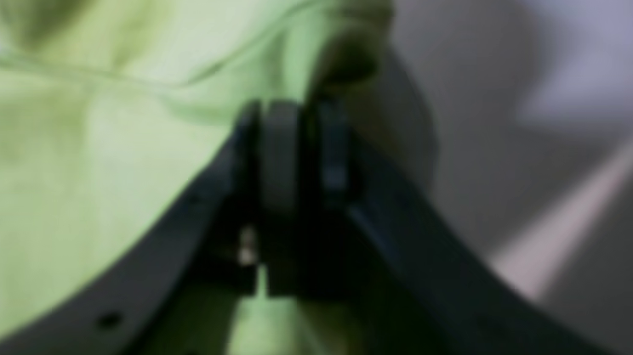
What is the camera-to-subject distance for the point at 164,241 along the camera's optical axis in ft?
0.243

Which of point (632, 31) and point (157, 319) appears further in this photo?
point (632, 31)

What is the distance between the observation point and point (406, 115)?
158 mm

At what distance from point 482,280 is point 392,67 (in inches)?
4.15

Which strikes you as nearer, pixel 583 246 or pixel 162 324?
pixel 162 324

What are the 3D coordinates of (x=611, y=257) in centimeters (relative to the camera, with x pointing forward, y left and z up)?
(14.6, -9.0, -2.4)

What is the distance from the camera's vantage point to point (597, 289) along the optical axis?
0.147m

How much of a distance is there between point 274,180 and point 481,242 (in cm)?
9.0

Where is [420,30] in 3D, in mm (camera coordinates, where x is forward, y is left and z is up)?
(155, -35, 49)

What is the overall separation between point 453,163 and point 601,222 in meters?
0.047

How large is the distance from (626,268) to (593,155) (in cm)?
3.5

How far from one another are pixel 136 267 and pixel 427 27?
0.125 m

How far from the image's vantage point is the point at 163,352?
0.061 m

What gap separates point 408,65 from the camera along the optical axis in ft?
0.515

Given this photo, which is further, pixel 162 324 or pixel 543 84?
pixel 543 84

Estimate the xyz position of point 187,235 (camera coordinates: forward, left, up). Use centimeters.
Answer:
(7.6, 2.1, -0.9)

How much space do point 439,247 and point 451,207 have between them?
8.6 centimetres

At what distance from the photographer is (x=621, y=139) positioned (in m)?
0.144

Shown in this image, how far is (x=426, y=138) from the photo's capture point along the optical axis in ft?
0.513

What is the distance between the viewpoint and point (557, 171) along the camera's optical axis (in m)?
0.148

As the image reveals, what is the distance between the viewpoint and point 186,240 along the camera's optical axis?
7.4 cm
